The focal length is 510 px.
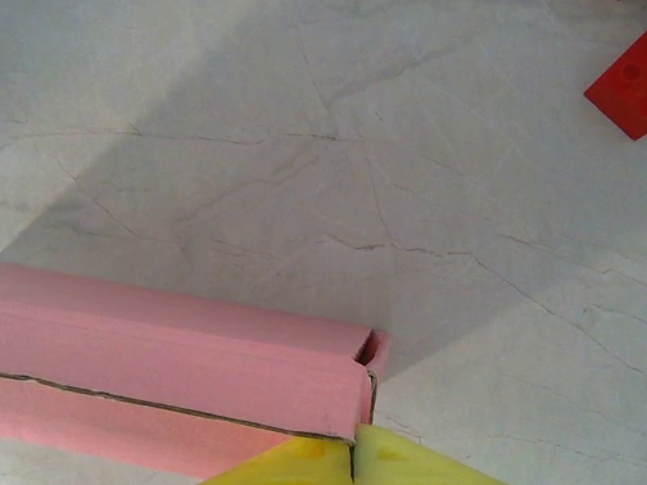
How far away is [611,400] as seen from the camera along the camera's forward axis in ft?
0.700

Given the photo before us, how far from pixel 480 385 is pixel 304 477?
171 millimetres

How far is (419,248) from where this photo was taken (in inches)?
9.06

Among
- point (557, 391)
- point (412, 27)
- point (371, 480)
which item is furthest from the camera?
point (412, 27)

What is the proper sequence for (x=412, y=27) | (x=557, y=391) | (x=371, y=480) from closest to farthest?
(x=371, y=480)
(x=557, y=391)
(x=412, y=27)

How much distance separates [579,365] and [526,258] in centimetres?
5.2

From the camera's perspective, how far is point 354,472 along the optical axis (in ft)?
0.235

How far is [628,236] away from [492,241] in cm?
6.0

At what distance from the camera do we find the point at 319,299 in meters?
0.235

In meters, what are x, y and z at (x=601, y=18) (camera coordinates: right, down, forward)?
(0.127, -0.102, 0.227)

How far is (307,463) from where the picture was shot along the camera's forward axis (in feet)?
0.246

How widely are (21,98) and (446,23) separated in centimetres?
21.4

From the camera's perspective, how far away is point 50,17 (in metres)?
0.264

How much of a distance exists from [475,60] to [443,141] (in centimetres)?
4.0

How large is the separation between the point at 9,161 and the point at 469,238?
9.09 inches

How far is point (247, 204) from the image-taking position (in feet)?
0.796

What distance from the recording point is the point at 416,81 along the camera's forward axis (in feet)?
0.775

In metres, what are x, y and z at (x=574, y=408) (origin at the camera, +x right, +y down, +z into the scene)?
(0.111, 0.074, 0.215)

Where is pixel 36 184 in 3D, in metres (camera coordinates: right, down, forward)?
(-0.144, -0.029, 0.258)

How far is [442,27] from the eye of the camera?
23.7 centimetres

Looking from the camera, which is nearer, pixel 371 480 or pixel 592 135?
pixel 371 480

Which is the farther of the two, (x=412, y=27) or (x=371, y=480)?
(x=412, y=27)

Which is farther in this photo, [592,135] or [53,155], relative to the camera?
[53,155]
